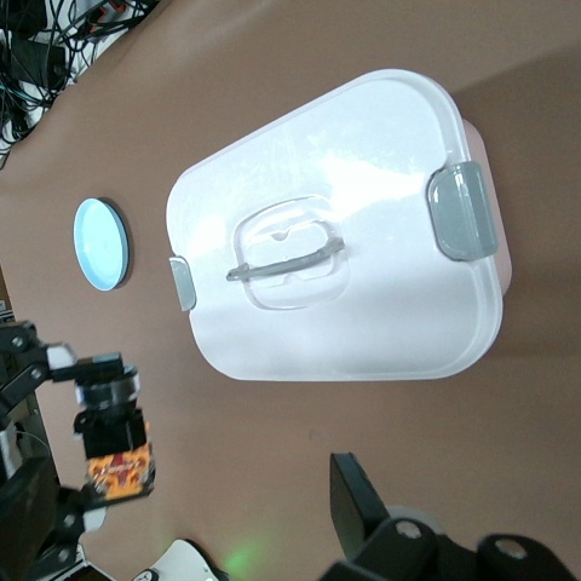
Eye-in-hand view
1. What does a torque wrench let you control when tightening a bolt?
How much turning force is applied
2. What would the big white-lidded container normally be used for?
It is normally used for storing things, with the lid keeping them covered.
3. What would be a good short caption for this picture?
Lidded storage box and small blue dish near robot parts
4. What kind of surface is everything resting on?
Everything rests on a plain, smooth brown surface.
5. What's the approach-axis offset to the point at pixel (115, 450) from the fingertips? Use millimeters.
I'd say 98 millimetres.
